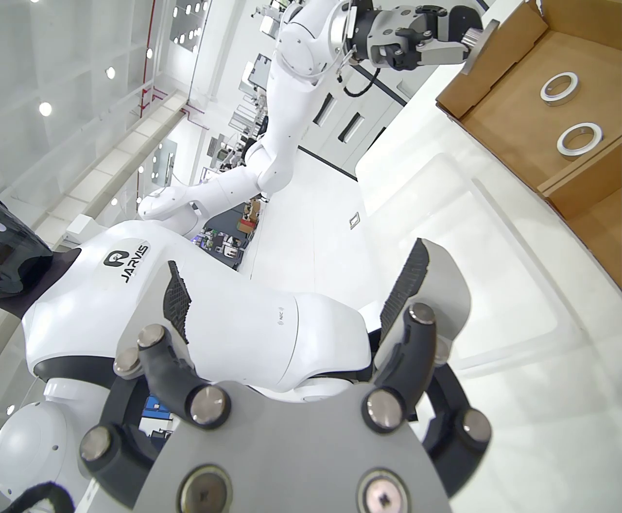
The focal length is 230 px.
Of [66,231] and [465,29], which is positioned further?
[66,231]

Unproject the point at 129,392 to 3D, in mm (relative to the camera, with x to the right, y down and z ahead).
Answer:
(-50, 42, 65)

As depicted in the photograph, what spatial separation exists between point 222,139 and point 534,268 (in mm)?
6571

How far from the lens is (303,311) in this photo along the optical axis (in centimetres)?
50.3

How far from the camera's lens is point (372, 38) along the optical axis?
0.276 metres

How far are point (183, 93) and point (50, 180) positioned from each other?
3.524 metres

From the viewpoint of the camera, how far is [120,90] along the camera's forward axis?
4.543m

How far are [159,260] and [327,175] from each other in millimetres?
3045

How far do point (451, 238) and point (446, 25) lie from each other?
301mm

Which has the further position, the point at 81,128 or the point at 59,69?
the point at 81,128

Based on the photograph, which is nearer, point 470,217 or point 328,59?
point 328,59

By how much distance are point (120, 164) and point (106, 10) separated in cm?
256.2

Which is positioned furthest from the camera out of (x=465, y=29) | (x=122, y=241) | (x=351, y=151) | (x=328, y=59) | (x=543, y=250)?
(x=351, y=151)

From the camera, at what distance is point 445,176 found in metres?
0.456

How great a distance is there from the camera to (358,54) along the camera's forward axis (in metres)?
0.311

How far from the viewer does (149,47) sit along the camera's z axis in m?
4.593

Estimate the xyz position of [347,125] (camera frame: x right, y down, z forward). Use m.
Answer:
(0.185, -0.480, 0.908)

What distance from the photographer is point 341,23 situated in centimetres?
29.9

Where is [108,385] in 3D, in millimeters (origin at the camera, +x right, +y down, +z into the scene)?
(-268, 194, 314)

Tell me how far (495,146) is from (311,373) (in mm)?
535

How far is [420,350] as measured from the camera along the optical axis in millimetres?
66

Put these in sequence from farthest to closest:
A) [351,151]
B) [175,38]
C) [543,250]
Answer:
1. [175,38]
2. [351,151]
3. [543,250]

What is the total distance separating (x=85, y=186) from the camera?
4227 millimetres
